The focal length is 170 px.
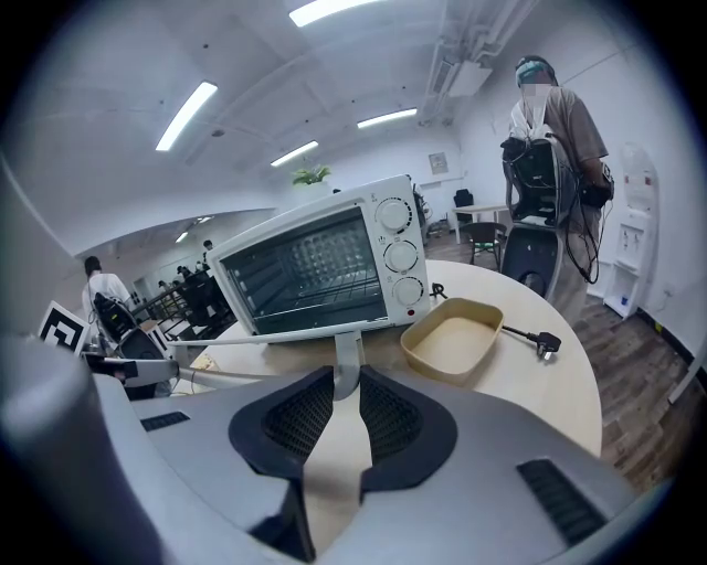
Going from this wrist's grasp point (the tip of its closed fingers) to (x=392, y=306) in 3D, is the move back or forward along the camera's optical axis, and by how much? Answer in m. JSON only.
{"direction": "forward", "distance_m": 0.183}

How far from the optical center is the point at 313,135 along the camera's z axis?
3.079 meters

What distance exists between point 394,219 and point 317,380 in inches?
8.31

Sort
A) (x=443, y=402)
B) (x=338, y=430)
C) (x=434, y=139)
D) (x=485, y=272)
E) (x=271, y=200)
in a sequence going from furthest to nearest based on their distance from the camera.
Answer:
(x=271, y=200) → (x=434, y=139) → (x=485, y=272) → (x=338, y=430) → (x=443, y=402)

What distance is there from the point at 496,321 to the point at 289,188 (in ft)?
17.616

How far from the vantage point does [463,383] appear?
17.5 cm

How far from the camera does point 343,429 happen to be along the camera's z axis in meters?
0.173

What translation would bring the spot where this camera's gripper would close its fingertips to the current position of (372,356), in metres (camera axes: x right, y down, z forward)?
(0.047, 0.074, 0.170)

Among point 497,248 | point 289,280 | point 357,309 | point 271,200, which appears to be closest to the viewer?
point 357,309

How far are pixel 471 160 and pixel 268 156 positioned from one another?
16.091ft

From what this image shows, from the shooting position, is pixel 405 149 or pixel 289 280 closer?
pixel 289 280

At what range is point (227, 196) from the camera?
3114 mm

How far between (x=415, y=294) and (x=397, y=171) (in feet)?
15.240

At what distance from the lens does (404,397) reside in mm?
65

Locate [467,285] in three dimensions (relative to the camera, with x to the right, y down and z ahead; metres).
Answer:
(0.313, 0.003, 0.390)

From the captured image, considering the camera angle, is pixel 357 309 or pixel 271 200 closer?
pixel 357 309

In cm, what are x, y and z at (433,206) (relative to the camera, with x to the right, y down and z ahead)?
(220.8, -204.3, 391.0)

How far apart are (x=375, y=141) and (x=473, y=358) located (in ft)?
16.407

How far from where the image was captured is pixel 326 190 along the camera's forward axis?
0.299 m

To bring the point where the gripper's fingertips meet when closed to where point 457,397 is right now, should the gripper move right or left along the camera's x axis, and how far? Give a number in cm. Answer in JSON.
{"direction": "right", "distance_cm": 5.6}

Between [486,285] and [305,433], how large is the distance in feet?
1.569

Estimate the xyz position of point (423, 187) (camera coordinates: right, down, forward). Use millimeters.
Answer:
(1907, -2517, 3760)

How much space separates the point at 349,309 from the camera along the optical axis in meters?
0.385

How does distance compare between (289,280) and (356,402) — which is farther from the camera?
(289,280)

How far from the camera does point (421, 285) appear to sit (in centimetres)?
26.5

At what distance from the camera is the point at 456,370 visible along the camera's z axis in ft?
0.650

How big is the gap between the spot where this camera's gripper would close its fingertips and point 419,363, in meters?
0.146
